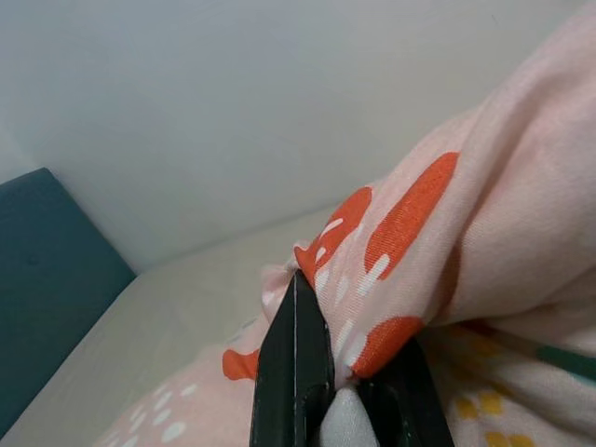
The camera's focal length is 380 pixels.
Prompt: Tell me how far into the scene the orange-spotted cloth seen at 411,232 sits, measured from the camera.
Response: I'd say 66 mm.

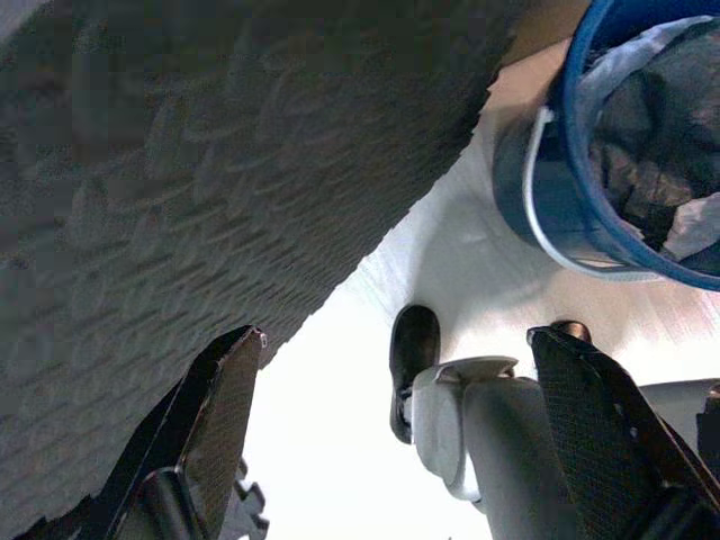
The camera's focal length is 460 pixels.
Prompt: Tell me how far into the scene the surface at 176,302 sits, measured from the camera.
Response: I'd say 194 mm.

